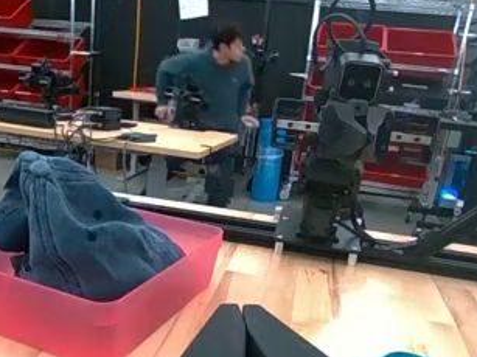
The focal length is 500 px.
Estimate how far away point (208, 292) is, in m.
0.605
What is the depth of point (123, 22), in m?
5.165
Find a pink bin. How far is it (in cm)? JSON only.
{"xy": [87, 331], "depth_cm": 42.3}
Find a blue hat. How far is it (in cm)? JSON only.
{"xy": [59, 221], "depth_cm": 43.2}
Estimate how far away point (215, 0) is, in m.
4.979
